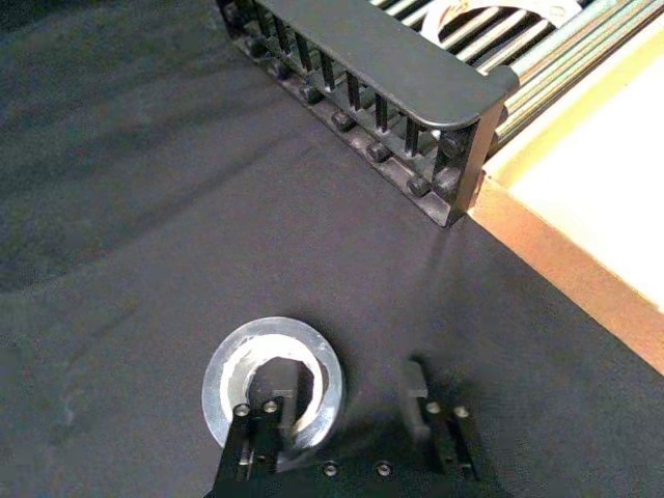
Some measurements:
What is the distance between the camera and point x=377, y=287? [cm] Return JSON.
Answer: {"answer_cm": 20.1}
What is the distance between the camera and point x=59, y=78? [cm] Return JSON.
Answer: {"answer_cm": 30.6}
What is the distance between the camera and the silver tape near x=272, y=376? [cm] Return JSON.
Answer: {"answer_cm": 18.5}
